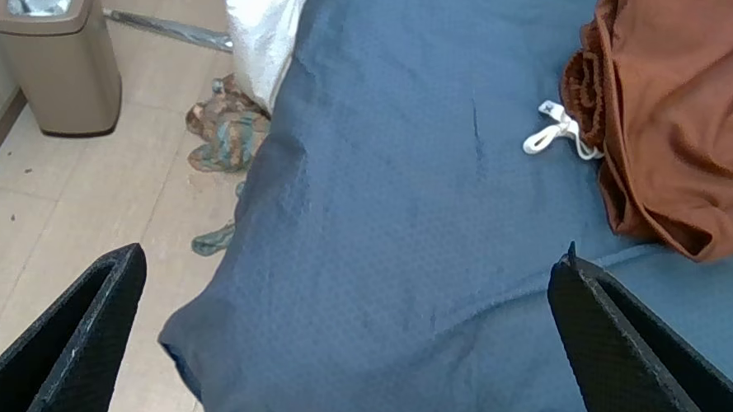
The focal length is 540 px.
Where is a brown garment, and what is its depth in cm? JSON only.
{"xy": [679, 86], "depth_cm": 45.6}
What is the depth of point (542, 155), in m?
0.460
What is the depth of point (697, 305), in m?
0.410
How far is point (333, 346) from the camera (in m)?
0.403
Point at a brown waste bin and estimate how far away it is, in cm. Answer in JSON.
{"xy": [57, 45], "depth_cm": 91.9}
